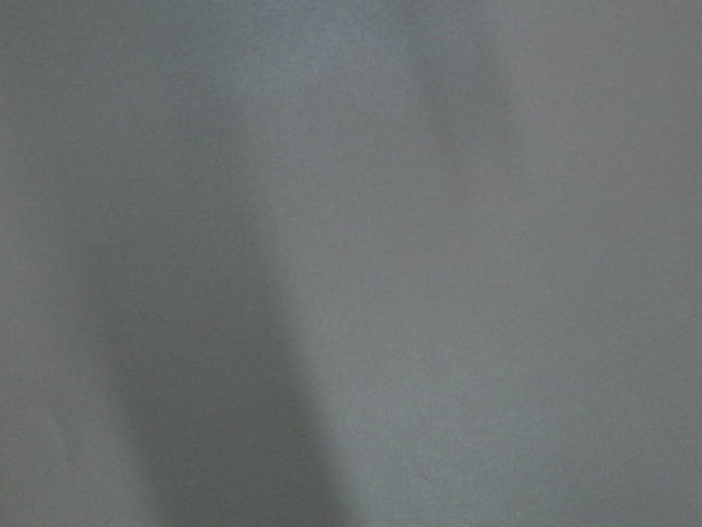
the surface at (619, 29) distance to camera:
306 millimeters
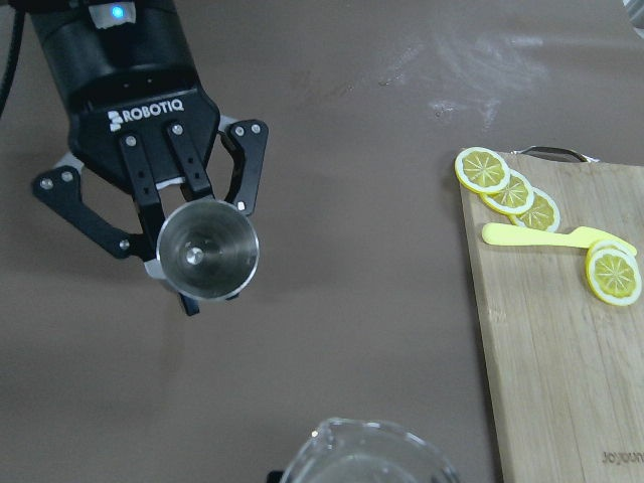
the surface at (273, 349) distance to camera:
397 millimeters
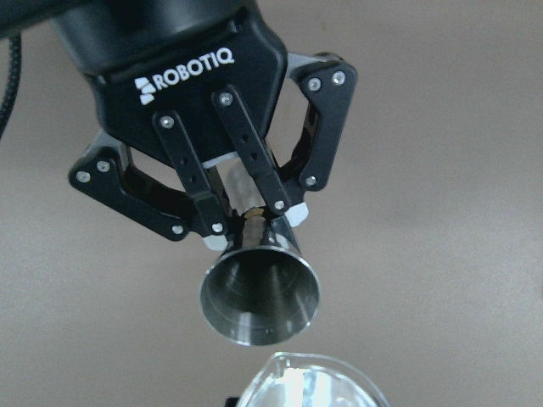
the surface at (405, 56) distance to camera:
349 millimeters
